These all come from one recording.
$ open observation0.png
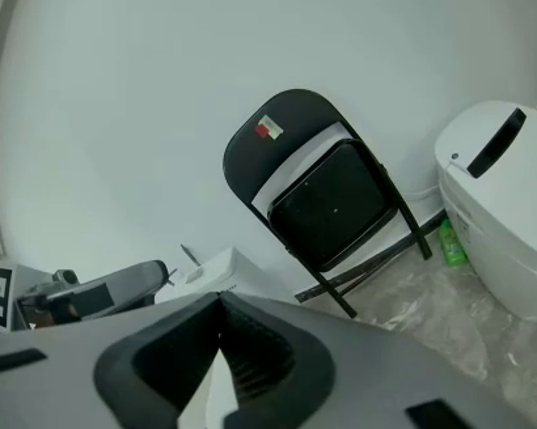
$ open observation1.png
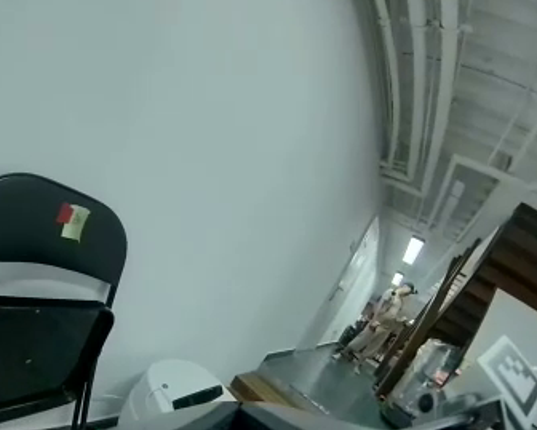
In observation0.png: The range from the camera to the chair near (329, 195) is 74 centimeters.
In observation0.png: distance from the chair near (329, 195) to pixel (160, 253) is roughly 95 centimeters
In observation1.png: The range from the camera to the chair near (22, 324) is 34 centimeters.
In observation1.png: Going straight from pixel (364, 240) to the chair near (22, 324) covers 345 centimeters.
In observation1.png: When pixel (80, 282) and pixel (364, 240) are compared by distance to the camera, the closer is pixel (80, 282).
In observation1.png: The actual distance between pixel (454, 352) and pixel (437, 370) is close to 28 centimeters.
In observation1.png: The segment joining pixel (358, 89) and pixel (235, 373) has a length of 224 centimeters.
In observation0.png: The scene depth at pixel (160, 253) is 104 centimeters.
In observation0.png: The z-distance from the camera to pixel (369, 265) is 106 centimeters.
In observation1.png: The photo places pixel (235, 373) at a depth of 159 centimeters.
